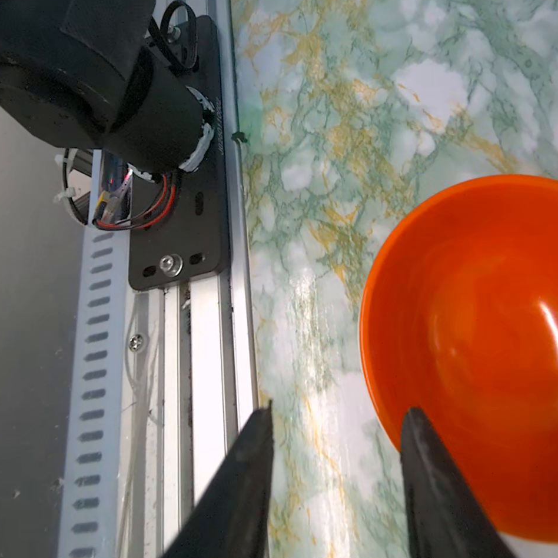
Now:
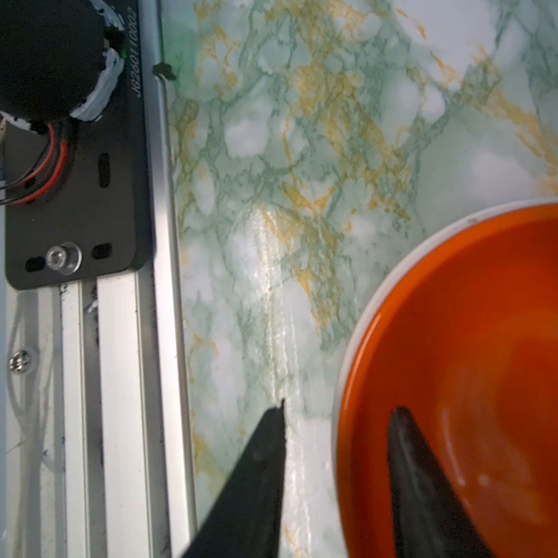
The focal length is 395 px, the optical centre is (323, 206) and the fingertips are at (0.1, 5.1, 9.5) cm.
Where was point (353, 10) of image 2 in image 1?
[368, 87]
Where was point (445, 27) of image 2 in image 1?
[432, 92]
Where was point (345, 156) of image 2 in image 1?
[366, 183]
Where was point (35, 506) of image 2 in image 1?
[142, 452]
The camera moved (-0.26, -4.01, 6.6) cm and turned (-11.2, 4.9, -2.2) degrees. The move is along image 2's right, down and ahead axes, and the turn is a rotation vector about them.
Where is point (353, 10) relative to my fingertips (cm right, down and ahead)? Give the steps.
Same point in image 1: (368, 87)
Lens distortion: small, but non-square pixels can throw off triangulation
Depth ~ 18.9 cm
Right of the camera ~ 1.4 cm
Down from the camera ~ -8.7 cm
From the fingertips = (right, down, depth) - fingertips = (1.4, -8.7, 18.9) - (0.1, 5.1, 9.5) = (1.3, -13.8, 9.4) cm
Is that point where the fingertips would close? no
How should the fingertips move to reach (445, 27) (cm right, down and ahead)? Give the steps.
Same point in image 1: (432, 92)
Lens distortion: small
Without the rotation = (432, 92) rotated by (11.2, -4.9, 2.2) degrees = (409, 10)
Shift in x = 409 - 445 = -36 px
Pixels from centre = 409 - 323 = 86 px
Depth = (focal length * move right - pixels from centre * move ahead) / shift = (395 * (-0.26) - 86 * 6.6) / (-36) = (-102.7 - 567.6) / (-36) = -670.3 / (-36) = 18.6 cm
Right of the camera ~ 5.7 cm
Down from the camera ~ -7.8 cm
From the fingertips = (right, down, depth) - fingertips = (5.7, -7.8, 18.6) - (0.1, 5.1, 9.5) = (5.6, -12.9, 9.1) cm
Is that point where the fingertips would close? no
